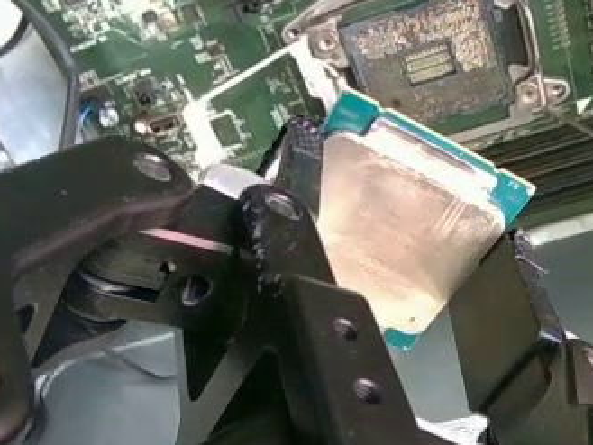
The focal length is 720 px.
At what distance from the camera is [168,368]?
0.34 meters

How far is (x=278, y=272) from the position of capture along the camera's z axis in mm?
96

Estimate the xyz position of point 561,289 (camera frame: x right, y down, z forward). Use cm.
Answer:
(11.1, 2.8, 29.1)

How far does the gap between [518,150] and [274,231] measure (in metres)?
0.22

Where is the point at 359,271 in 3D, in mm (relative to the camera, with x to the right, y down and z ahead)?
(14, 11, 154)

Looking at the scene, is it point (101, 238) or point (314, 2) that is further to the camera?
point (314, 2)

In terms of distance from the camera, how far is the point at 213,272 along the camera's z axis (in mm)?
108

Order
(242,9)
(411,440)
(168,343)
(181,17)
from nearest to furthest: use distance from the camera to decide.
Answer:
1. (411,440)
2. (242,9)
3. (181,17)
4. (168,343)

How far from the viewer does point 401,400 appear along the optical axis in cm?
7.9

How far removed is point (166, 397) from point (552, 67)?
220 millimetres

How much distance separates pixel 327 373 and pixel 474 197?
0.08m

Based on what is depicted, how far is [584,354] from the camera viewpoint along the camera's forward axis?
11.6cm

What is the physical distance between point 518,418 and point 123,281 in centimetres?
6.6

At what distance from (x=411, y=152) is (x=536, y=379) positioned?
4.9cm

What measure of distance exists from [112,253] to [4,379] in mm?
38

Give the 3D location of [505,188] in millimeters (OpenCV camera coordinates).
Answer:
(42, -7, 143)

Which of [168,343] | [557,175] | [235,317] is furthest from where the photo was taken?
[168,343]

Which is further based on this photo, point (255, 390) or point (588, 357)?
point (588, 357)

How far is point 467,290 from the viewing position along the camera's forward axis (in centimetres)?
15.0

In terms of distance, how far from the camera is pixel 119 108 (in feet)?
1.02

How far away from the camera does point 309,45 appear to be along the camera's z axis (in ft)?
0.92

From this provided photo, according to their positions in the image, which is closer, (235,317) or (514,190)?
(235,317)

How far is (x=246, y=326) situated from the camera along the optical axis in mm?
97
